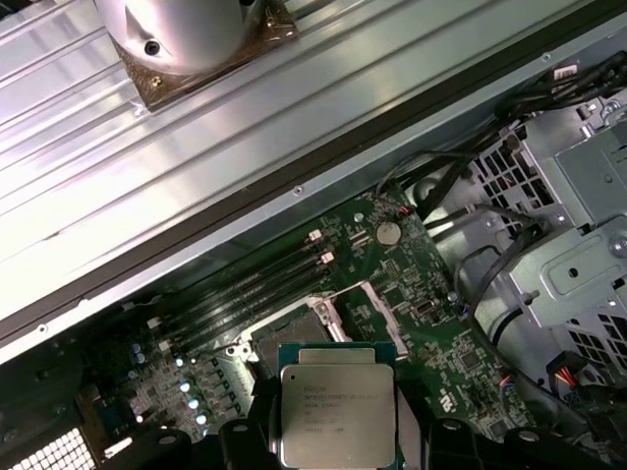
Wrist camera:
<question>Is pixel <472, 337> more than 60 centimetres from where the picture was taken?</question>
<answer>no</answer>
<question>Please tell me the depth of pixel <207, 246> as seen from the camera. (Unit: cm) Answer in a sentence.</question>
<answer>From the viewpoint of this photo, pixel <207, 246> is 19.1 centimetres away.</answer>
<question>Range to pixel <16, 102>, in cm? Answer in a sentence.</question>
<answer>Seen from the camera, pixel <16, 102> lies at a depth of 37.4 centimetres.</answer>
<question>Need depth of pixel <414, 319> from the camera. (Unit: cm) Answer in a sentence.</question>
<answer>Pixel <414, 319> lies at roughly 33.0 centimetres from the camera.</answer>
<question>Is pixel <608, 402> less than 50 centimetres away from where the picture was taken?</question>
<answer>yes</answer>
